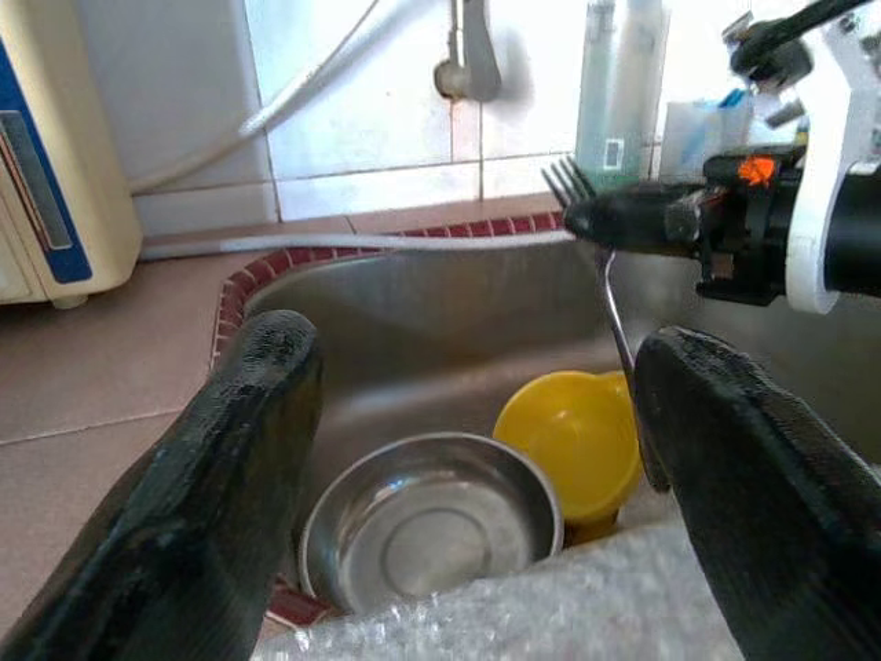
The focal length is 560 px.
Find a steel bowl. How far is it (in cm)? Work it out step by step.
Location: (435, 512)
Opposite edges: (300, 549), (549, 480)
Apparent span = √((549 − 300)² + (549 − 480)²) = 258 px
True span ≈ 16.4 cm
Depth = focal length × true span / apparent span = 560 × 16.4 / 258 = 35.6 cm
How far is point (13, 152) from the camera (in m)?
0.272
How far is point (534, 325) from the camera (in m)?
0.523
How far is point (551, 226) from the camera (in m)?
0.494
